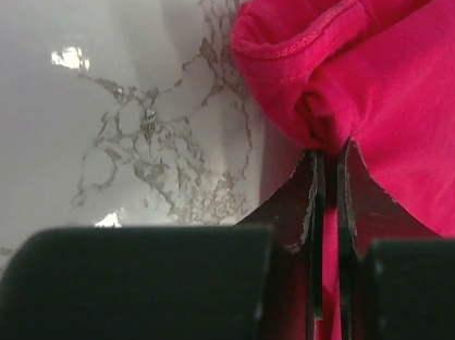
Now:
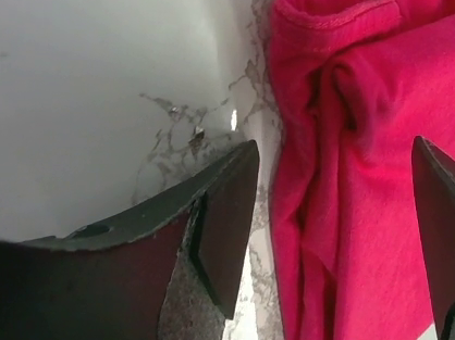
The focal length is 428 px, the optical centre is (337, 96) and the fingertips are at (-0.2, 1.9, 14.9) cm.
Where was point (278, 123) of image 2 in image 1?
[241, 105]
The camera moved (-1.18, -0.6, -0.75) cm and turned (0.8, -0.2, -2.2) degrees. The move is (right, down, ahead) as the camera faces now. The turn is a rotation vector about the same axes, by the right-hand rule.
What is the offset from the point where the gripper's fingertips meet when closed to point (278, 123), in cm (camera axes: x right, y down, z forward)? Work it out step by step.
Same point in image 1: (241, 105)
Lens distortion: small
Without the rotation = (241, 105) rotated by (-0.8, 0.2, 2.2) degrees = (242, 107)
Disparity in x = 242 - 278 = -36 px
Pixels from centre = 242 - 337 = -95 px
Depth = (focal length · move right - pixels from centre · move ahead) / disparity = (428 · (-1.18) - (-95) · (-0.75)) / (-36) = (-505.04 - 71.25) / (-36) = -576.29 / (-36) = 16.0 cm
Right of the camera = (x - centre x) · depth / focal length = (278 - 337) · 16.0 / 428 = -2.2 cm
Down from the camera = (y - centre y) · depth / focal length = (123 - 96) · 16.0 / 428 = 1.0 cm
Offset = (right, down, depth) - fingertips = (-2.2, 1.0, 16.0) - (-0.2, 1.9, 14.9) = (-2.0, -0.9, 1.1) cm
If I closed now, would that point be between the fingertips? maybe
